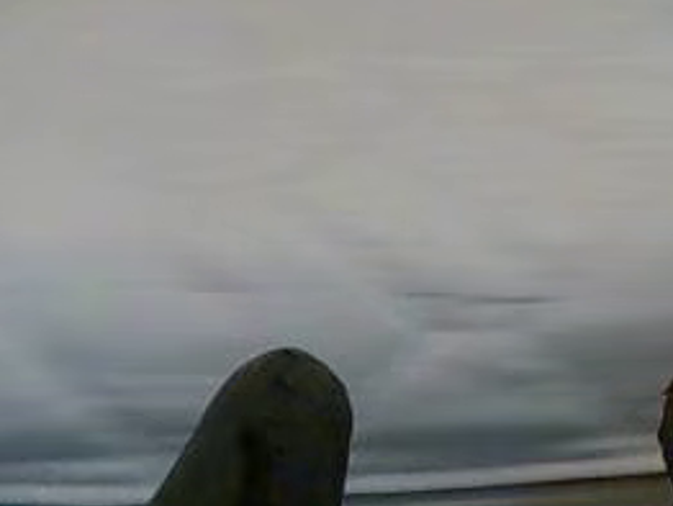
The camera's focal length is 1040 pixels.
Of the spot at (142, 122) and the spot at (581, 301), the camera is farther from the spot at (142, 122).
The range from the camera to the spot at (499, 481) is 415 mm.
Along the camera's viewing axis, the spot at (525, 471) is 413 mm out.
Judging by eye, the spot at (568, 16) is 526 mm from the camera.
